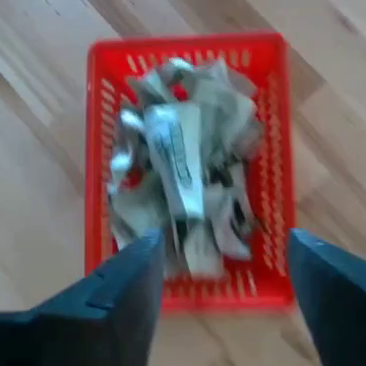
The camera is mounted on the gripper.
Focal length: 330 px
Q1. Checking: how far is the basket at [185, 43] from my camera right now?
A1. 19.1 cm

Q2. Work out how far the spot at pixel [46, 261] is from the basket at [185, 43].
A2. 18.0 cm

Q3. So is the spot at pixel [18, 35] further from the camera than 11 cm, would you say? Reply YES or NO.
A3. YES

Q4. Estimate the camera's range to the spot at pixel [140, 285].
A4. 7.5 cm

